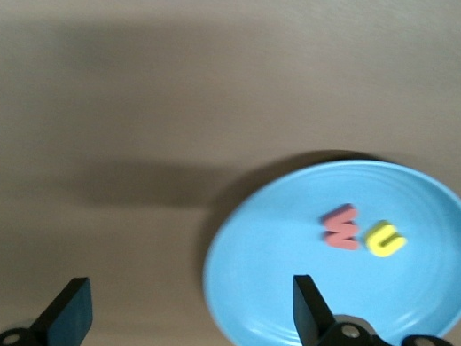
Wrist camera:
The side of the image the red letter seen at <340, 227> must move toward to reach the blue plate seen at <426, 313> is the right.
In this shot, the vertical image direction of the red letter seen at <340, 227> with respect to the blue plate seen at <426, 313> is up.
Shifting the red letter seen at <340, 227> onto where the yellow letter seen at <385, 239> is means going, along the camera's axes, 0.036 metres right, 0.011 metres down and 0.007 metres forward.
